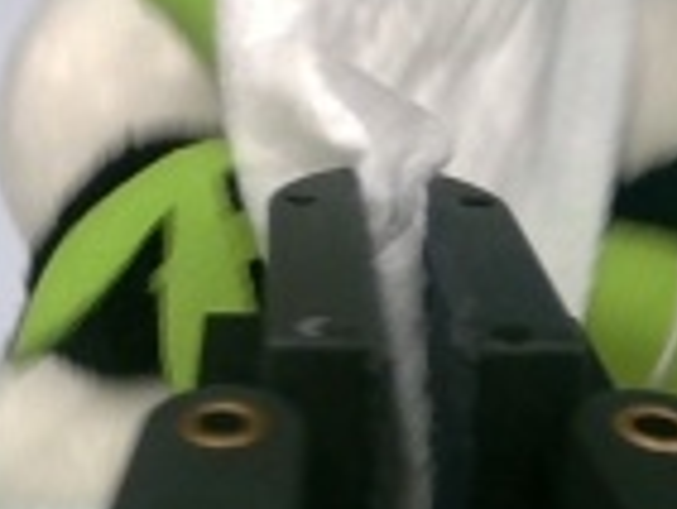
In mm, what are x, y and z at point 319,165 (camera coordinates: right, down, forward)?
(-2, -10, 119)

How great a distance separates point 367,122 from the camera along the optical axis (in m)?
0.117

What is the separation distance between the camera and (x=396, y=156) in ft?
0.382

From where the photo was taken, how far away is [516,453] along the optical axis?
75mm

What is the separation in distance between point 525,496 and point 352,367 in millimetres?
15

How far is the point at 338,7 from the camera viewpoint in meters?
0.122

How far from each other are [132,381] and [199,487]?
0.061 m

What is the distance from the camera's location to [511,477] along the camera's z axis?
0.248 ft

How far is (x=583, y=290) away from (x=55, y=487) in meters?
0.060

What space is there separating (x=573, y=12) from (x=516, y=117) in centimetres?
2.2

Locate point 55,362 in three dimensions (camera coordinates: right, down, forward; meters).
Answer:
(-0.034, 0.013, 0.124)

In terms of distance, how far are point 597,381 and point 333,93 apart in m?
0.051

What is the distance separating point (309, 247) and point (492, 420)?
0.023m

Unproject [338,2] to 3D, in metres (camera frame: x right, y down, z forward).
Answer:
(0.000, -0.030, 0.122)

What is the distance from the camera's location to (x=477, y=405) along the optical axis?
2.93 inches

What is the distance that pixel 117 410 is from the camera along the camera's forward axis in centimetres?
11.9

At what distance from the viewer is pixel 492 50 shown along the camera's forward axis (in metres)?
0.126

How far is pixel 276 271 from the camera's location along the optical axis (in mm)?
85
